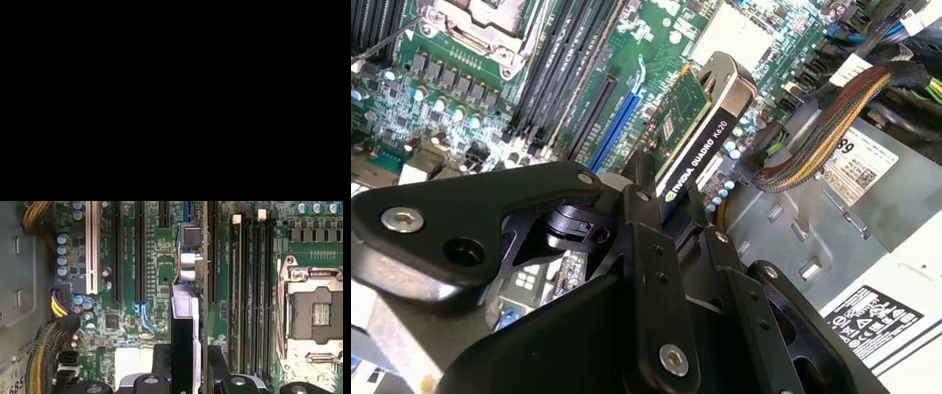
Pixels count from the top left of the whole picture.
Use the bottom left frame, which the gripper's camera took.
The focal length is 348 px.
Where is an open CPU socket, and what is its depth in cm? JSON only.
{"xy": [321, 311], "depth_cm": 29.7}
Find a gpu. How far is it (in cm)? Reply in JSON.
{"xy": [184, 329], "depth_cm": 13.6}
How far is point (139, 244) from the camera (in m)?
0.299
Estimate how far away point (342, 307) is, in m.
0.296
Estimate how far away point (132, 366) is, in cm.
30.3
